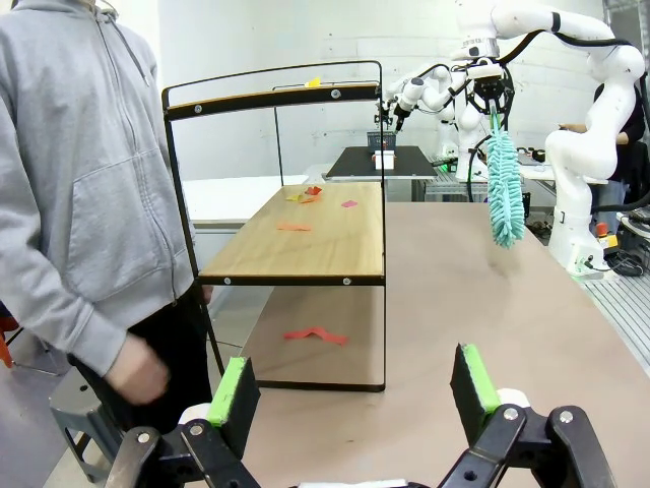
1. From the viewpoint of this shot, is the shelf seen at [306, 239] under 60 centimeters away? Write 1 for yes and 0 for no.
1
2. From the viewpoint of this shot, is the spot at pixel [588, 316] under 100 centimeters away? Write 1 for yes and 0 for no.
1
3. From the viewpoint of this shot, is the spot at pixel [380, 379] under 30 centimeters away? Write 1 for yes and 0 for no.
0
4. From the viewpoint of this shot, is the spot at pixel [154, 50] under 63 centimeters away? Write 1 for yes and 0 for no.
0
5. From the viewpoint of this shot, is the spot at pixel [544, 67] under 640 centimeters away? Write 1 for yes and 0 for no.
1
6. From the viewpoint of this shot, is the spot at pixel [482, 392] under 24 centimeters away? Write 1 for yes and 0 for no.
1
